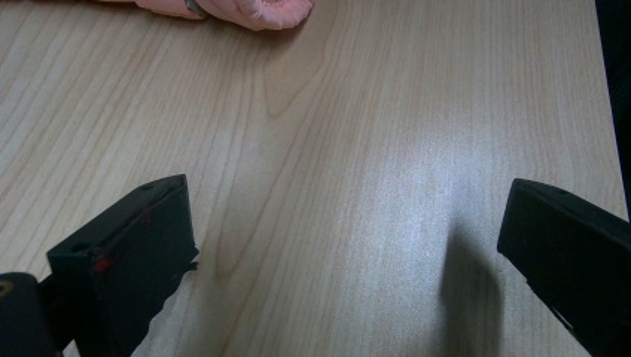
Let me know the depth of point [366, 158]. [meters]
About 0.115 meters.

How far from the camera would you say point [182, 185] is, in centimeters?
About 7.9 centimeters.

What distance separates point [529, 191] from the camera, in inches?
About 3.1 inches.

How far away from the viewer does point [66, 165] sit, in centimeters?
About 11.1 centimeters.

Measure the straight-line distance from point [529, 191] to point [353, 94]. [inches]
About 2.8 inches.

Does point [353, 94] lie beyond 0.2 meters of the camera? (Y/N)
N.

